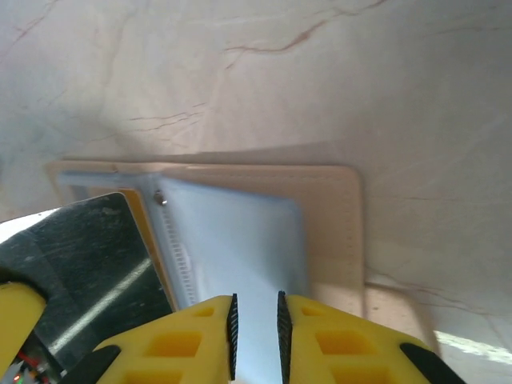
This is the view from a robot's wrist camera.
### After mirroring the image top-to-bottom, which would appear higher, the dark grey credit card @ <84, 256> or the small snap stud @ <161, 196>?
the dark grey credit card

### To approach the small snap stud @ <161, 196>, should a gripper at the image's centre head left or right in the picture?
left

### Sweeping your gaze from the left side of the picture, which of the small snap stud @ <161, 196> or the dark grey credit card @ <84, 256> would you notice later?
the small snap stud

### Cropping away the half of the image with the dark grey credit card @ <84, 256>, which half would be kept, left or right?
right

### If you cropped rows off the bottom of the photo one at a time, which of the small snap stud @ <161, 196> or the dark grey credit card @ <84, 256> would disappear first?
the dark grey credit card

